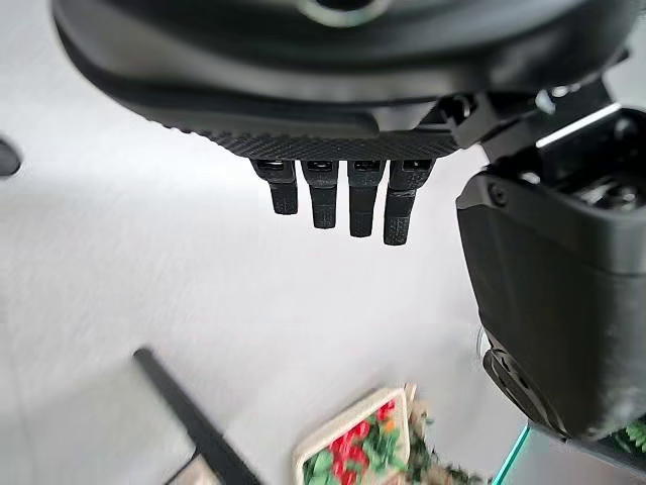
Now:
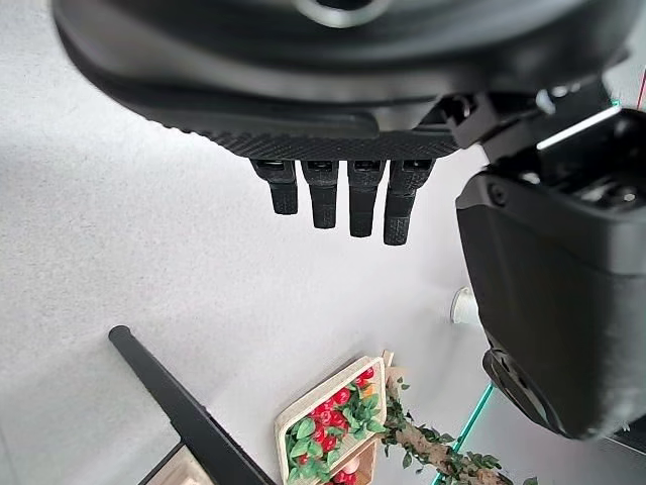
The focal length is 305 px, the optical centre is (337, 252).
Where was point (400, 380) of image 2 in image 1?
[424, 415]
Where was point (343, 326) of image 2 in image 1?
[361, 354]
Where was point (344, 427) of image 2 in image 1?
[364, 462]
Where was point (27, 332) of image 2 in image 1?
[60, 351]
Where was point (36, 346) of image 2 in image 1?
[68, 364]
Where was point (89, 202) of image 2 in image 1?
[123, 231]
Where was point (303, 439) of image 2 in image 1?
[321, 472]
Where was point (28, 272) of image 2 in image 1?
[66, 294]
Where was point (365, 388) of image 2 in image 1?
[386, 422]
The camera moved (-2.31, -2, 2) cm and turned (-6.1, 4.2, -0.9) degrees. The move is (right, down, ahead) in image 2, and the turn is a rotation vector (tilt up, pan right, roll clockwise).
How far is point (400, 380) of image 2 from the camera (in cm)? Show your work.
Match in image 1: (424, 415)
Lens distortion: small
With the camera's turn undone = (424, 415) rotated by (6.1, -4.2, 0.9) degrees = (395, 374)
Shift in y = 374 − 380 = -6 px, too small to triangulate
Depth ≈ 133.8 cm
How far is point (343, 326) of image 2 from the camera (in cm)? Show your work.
Match in image 1: (361, 354)
Lens distortion: small
With the camera's turn undone = (361, 354) rotated by (6.1, -4.2, 0.9) degrees = (337, 319)
Shift in y = 319 − 326 = -7 px, too small to triangulate
Depth ≈ 110.4 cm
